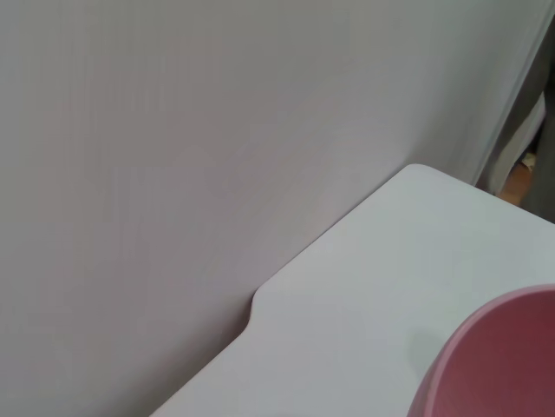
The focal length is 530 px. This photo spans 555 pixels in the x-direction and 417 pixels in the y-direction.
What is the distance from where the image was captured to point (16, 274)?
0.850ft

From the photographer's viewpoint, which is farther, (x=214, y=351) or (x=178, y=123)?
(x=214, y=351)

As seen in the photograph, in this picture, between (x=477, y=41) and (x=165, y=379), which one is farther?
(x=477, y=41)

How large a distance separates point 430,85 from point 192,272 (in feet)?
1.42

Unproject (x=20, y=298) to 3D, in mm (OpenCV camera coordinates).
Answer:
(-127, 44, 269)

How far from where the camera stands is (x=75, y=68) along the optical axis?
231 mm

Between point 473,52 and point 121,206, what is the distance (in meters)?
0.65

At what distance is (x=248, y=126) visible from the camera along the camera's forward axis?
0.37 meters

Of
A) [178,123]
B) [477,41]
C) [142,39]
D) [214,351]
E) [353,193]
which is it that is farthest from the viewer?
[477,41]

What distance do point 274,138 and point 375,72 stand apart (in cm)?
16.1

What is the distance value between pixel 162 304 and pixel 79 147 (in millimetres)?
166

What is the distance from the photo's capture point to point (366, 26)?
1.478ft

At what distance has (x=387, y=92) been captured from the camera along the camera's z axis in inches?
22.16

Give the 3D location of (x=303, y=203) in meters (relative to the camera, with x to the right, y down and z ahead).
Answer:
(0.031, -0.007, 0.516)

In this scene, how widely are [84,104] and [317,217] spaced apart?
0.35 meters

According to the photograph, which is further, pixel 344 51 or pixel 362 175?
pixel 362 175

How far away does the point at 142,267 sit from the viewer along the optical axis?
34.3 cm

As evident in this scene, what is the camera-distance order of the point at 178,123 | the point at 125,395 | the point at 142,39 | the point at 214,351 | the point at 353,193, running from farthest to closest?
the point at 353,193, the point at 214,351, the point at 125,395, the point at 178,123, the point at 142,39

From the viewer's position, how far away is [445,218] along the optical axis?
2.186ft

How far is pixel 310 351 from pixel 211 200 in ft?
0.59

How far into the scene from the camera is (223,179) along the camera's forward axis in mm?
373

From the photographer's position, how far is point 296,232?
0.54 metres

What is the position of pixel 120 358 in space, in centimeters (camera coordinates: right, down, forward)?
(-10.6, 10.4, 37.5)
